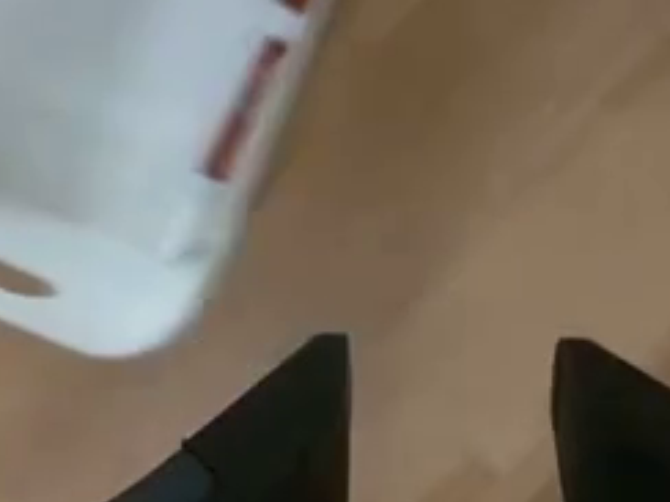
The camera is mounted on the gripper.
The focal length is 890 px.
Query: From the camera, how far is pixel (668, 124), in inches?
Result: Roughly 11.0 in.
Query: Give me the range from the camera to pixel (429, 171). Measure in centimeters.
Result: Roughly 29.0 cm.
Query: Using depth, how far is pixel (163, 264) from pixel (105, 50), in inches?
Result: Roughly 2.9 in.
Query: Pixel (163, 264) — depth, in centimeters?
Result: Roughly 30.3 cm.
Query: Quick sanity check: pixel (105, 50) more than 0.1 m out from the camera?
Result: Yes.
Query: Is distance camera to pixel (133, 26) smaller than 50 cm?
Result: Yes.
